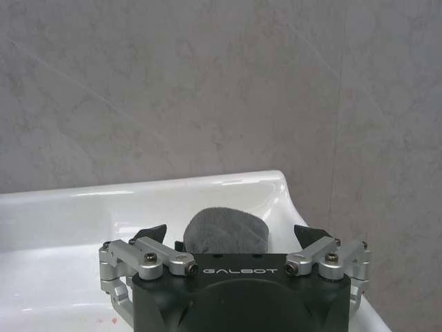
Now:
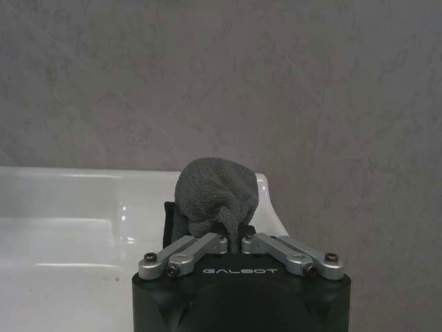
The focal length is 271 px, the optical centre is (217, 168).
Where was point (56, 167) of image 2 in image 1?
[39, 190]
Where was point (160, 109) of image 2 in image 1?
[149, 108]
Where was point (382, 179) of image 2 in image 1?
[423, 160]
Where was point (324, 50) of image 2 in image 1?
[337, 12]
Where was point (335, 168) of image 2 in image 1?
[365, 153]
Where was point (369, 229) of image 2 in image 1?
[411, 220]
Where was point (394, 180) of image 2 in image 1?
[437, 160]
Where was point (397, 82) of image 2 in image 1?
[432, 39]
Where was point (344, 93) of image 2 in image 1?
[366, 62]
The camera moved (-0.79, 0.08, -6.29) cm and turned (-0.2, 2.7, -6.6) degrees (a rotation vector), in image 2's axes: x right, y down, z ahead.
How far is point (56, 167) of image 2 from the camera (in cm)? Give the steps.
Same point in image 1: (39, 190)
Lens distortion: small
With the camera's turn undone = (39, 190) rotated by (0.2, -2.7, 6.6) degrees = (19, 168)
Disparity in x = 19 - 56 = -37 px
Pixels from centre = 19 - 217 = -198 px
Depth = (focal length * move right - pixels from centre * move ahead) / disparity = (271 * (-0.79) - (-198) * (-6.29)) / (-37) = (-214.09 - 1245.42) / (-37) = -1459.51 / (-37) = 39.4 cm
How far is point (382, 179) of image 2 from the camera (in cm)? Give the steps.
Same point in image 1: (423, 160)
Lens distortion: small
With the camera's turn undone = (423, 160) rotated by (0.2, -2.7, 6.6) degrees = (403, 182)
Disparity in x = 403 - 382 = 21 px
Pixels from centre = 403 - 217 = 186 px
Depth = (focal length * move right - pixels from centre * move ahead) / disparity = (271 * (-0.79) - 186 * (-6.29)) / 21 = (-214.09 - (-1169.94)) / 21 = 955.85 / 21 = 45.5 cm
